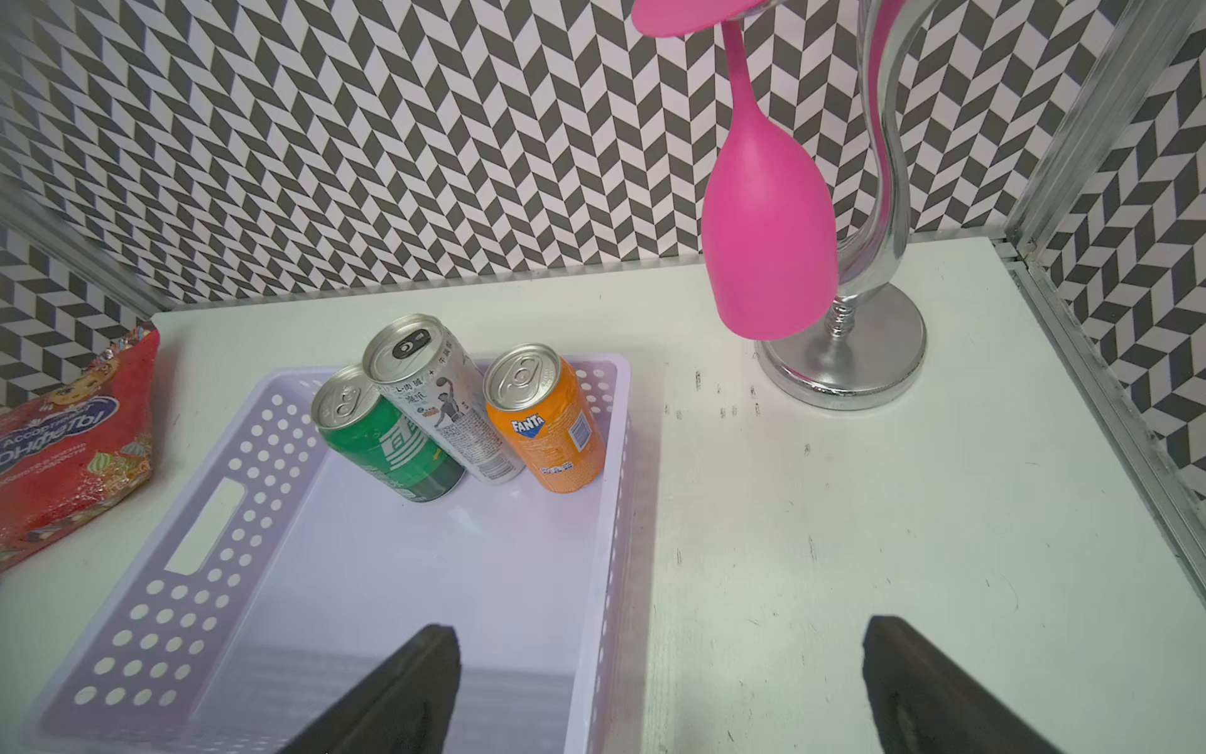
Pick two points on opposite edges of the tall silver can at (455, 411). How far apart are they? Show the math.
Actual size ≈ 14.9 cm
Endpoints: (386, 327), (511, 478)
Size in pixels = √((511 - 386)² + (478 - 327)²) = 196 px
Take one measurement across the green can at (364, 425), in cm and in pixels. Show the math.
Actual size ≈ 12.2 cm
Endpoints: (323, 385), (438, 497)
Size in pixels = √((438 - 323)² + (497 - 385)²) = 161 px
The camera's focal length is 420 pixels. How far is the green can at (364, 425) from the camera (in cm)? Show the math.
Distance from the camera = focal length · actual size / size in pixels = 420 · 12.2 / 161 = 31.8 cm
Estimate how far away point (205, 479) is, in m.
0.33
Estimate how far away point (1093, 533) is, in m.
0.29
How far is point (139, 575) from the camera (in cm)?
29.3
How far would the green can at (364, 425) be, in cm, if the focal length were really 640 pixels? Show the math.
Distance from the camera = focal length · actual size / size in pixels = 640 · 12.2 / 161 = 48.5 cm
